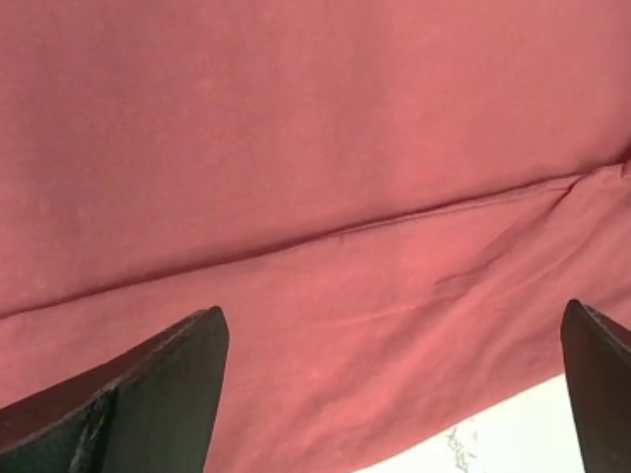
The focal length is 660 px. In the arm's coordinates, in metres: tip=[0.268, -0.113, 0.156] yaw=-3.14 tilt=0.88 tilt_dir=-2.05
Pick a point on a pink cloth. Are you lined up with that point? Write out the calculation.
Pink cloth: at (386, 96)
Where the gripper would land if lowered vertically: (225, 244)
Error right in the image ≈ 0.074 m
Error up in the image ≈ 0.063 m
Image right, in the arm's axes = (cos(yaw), sin(yaw)) = (cos(-3.14), sin(-3.14)) = (-1.000, -0.002)
Image up, in the arm's axes = (-sin(yaw), cos(yaw)) = (0.002, -1.000)
Move = error right × image right + error up × image up = 0.074 × (-1.000, -0.002) + 0.063 × (0.002, -1.000) = (-0.074, -0.063) m
Goal = tip + move = (0.268, -0.113) + (-0.074, -0.063) = (0.194, -0.176) m
Distance to move = √((-0.074)² + (-0.063)²) = 0.097 m
Lined up (within 0.02 m)? 0.097 ≥ 0.02, so no
